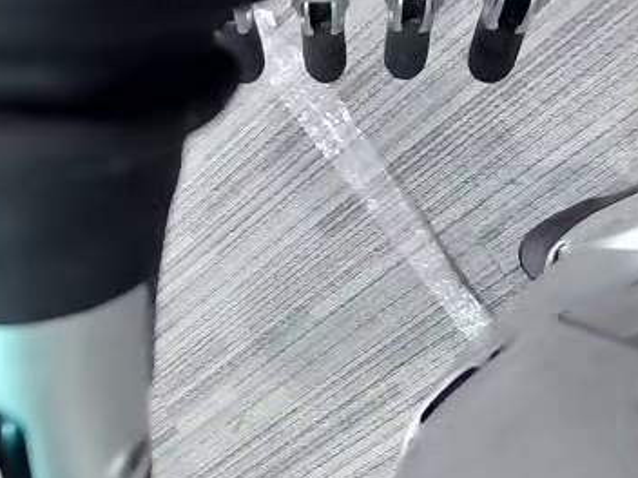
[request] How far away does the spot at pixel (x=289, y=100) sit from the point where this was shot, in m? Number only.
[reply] 0.636
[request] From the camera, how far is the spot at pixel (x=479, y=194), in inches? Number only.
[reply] 22.9
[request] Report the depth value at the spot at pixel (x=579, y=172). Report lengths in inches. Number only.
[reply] 21.5
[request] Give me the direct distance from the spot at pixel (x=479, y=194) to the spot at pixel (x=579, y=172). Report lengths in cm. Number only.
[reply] 9.7
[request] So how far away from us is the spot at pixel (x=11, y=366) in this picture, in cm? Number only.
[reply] 6.2
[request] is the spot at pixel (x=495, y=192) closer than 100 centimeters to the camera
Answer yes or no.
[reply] yes
